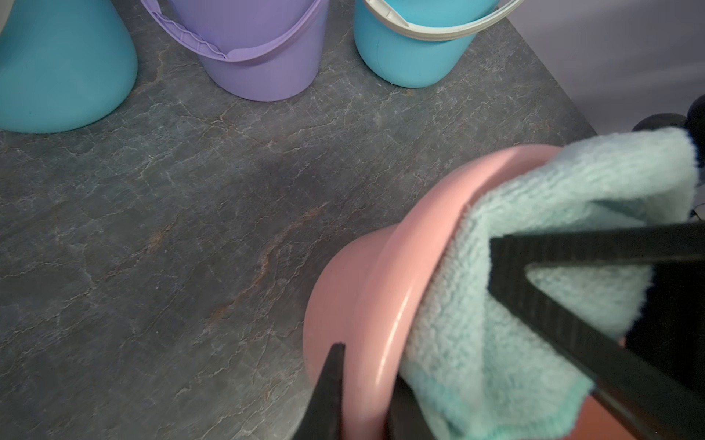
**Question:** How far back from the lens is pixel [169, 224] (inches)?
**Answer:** Close to 10 inches.

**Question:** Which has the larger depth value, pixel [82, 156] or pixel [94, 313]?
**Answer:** Pixel [82, 156] lies farther out.

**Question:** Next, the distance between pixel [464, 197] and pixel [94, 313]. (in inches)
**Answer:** They're about 13 inches apart.

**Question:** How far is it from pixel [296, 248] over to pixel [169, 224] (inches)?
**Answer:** 5 inches

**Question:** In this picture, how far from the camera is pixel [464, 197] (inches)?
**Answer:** The camera is 3 inches from pixel [464, 197].

